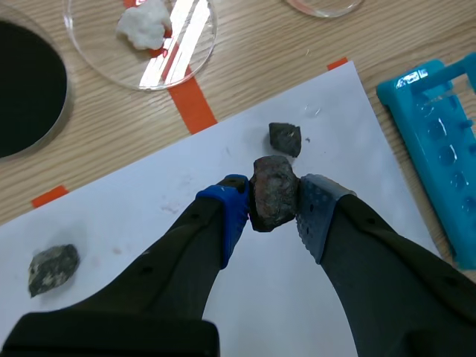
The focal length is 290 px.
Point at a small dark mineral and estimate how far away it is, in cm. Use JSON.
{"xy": [284, 138], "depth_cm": 18.8}
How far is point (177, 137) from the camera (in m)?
0.189
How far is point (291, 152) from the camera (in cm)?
19.4
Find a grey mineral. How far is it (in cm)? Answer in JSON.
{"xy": [51, 269], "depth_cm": 14.8}
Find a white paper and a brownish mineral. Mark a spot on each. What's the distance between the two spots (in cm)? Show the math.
White paper: pixel (297, 297), depth ~ 20.1 cm
Brownish mineral: pixel (272, 200), depth ~ 13.6 cm
Gap in the image plane ~ 7.5 cm
Depth gap = 20.1 - 13.6 = 6.5 cm
Total distance = sqrt(gap in the image plane**2 + depth gap**2) = sqrt(7.5**2 + 6.5**2) = 9.9 cm
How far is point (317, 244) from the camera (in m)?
0.127
